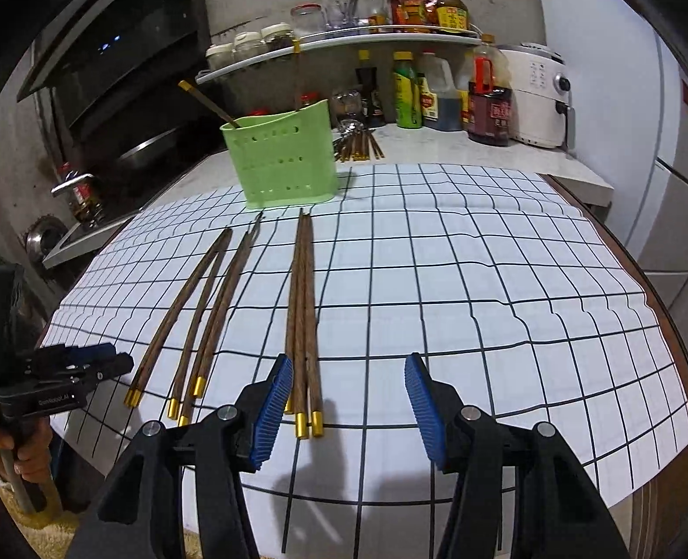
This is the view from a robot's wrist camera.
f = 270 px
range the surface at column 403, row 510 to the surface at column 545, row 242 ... 0.294 m
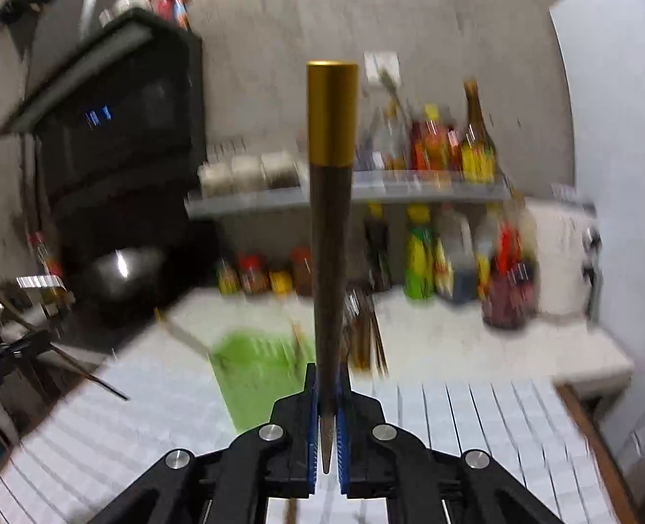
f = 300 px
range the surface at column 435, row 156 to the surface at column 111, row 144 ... 1.002 m
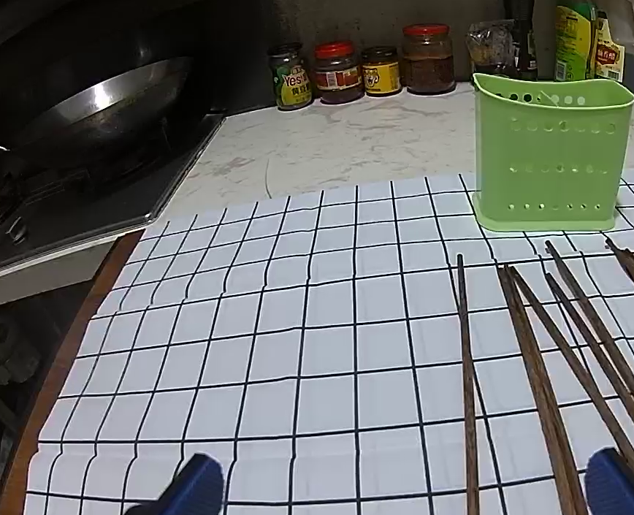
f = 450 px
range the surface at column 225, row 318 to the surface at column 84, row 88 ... 0.784 m
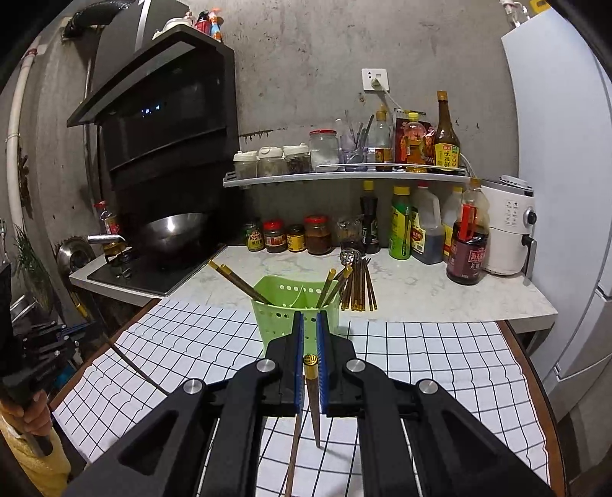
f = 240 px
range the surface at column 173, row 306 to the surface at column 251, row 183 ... 0.452 m
